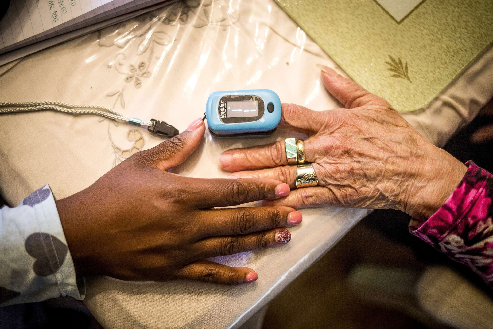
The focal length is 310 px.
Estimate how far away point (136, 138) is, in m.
0.250
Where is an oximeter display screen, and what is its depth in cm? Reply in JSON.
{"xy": [242, 108], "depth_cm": 23.5}
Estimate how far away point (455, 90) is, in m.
0.268
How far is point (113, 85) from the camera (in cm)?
25.9
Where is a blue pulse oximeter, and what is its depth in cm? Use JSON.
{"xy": [243, 113], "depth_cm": 23.3}
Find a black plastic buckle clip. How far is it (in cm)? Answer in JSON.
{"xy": [162, 128], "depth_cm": 24.4}
